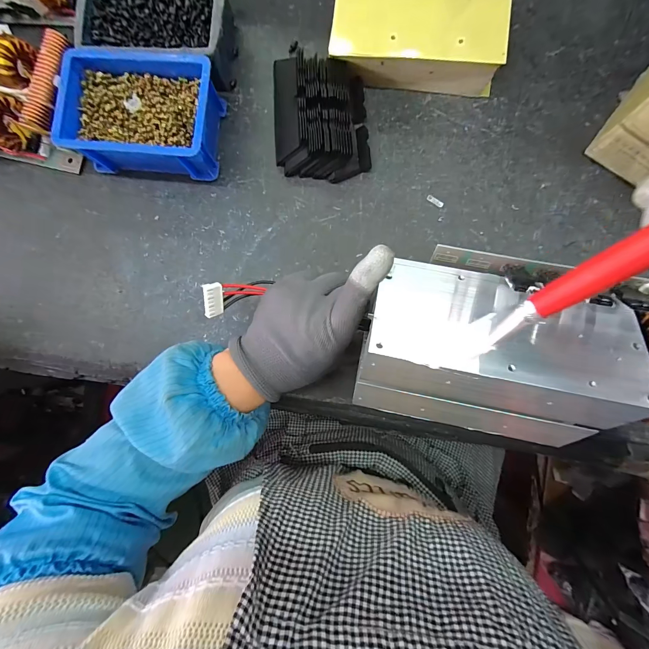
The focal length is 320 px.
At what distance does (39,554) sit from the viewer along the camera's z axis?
0.208 meters

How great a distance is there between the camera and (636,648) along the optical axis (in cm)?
59.1

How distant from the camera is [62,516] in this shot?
8.92 inches

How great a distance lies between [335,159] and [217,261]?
0.532 ft

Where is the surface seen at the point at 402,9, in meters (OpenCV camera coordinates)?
(0.076, -0.307, 0.314)

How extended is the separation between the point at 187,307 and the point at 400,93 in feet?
1.076

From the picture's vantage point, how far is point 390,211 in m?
0.342

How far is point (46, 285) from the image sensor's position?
35.6cm

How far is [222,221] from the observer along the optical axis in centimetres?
35.2

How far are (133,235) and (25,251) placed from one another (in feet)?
0.413

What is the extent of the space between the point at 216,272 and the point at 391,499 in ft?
0.903

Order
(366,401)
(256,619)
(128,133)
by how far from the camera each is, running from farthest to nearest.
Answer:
(128,133) → (366,401) → (256,619)

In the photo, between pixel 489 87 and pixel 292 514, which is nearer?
pixel 292 514

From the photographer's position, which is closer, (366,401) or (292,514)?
(292,514)

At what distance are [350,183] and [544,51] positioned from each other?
0.256m

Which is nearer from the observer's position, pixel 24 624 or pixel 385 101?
pixel 24 624

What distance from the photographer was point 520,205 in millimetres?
335

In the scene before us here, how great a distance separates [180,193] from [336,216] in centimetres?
17.6

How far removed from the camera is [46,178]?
1.185ft

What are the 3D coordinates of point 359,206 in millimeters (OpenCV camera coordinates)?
(38, -126, 345)

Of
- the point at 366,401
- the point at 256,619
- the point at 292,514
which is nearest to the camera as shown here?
the point at 256,619

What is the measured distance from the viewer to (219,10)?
31.1 centimetres

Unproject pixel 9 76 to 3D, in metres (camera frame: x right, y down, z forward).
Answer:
(-0.323, -0.254, 0.330)
